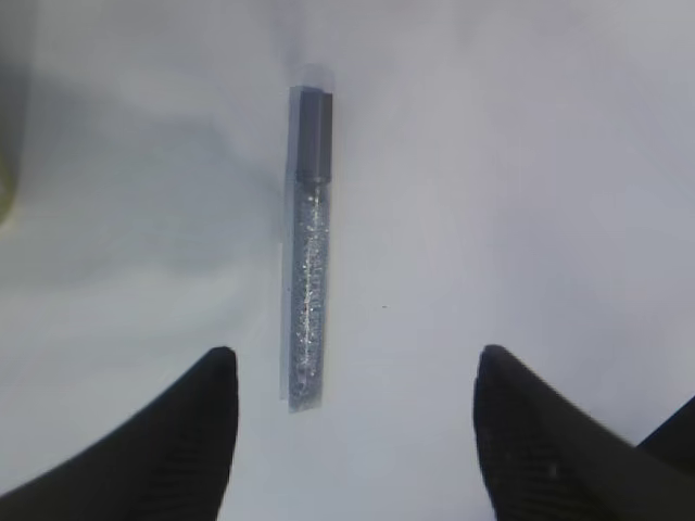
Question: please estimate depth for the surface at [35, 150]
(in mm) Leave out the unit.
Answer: 184

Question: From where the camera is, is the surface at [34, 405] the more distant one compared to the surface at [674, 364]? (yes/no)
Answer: no

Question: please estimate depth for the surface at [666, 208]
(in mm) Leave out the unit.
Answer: 232

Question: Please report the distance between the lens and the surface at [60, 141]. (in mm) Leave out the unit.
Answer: 185

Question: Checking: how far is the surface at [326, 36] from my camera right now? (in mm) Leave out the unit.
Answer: 190

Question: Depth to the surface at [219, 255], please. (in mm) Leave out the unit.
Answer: 205

